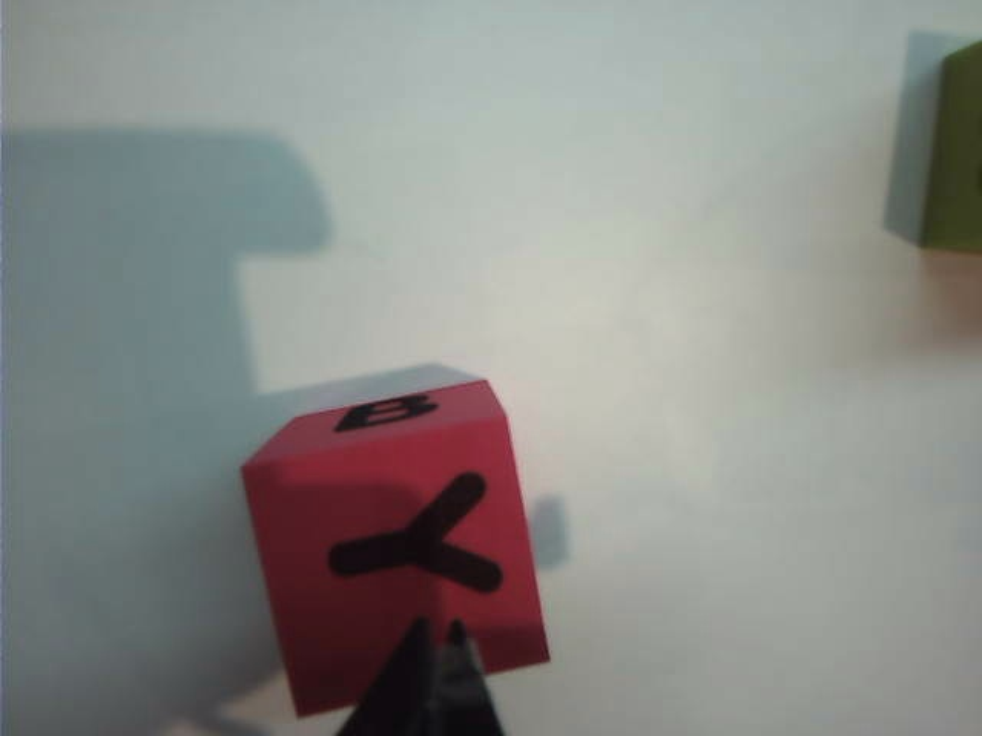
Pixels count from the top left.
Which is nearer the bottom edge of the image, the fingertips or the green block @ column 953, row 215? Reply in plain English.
The fingertips are nearer the bottom of the image than the green block @ column 953, row 215.
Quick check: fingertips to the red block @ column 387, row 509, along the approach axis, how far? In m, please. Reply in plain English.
Measured along the approach axis, the fingertips are short of the red block @ column 387, row 509 by 0.038 m.
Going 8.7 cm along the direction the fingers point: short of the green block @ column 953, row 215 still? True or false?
True.
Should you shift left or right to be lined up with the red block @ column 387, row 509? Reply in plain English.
The lateral correction needed for the red block @ column 387, row 509 is to the left.
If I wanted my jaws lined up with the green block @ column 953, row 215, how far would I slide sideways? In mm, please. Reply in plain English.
To line the gripper up with the green block @ column 953, row 215, it needs to move 123 mm right.
